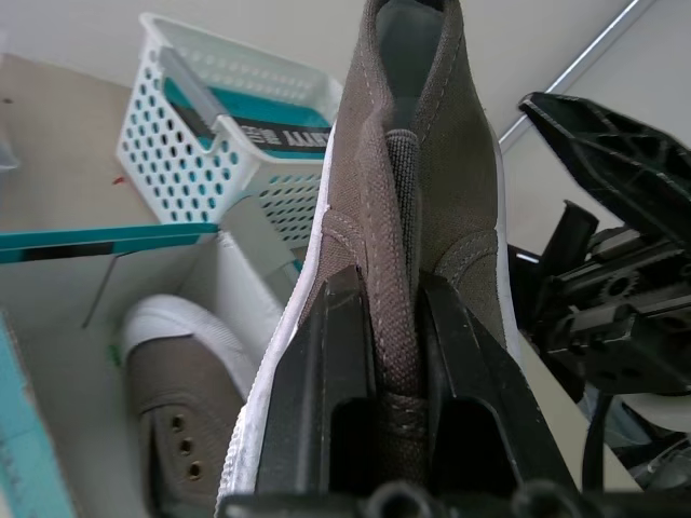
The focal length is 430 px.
How far does the camera sit from the grey shoe @ column 416, row 216? Answer: 83 mm.
depth check: the point at column 416, row 407 beyond the point at column 214, row 259? Answer: No.
Can you see whether the point at column 174, row 84 or the point at column 391, row 395 is farther from the camera? Answer: The point at column 174, row 84.
What's the camera depth reading for the point at column 95, row 339? Answer: 263 mm.
i need the depth for the point at column 126, row 490 Answer: 221 mm.
Looking at this photo, what's the depth of the point at column 270, row 97? Answer: 461 mm.
How far would I have to move to get from the grey shoe @ column 416, row 216 to the point at column 126, row 490 in a straight line? Answer: 229 mm.
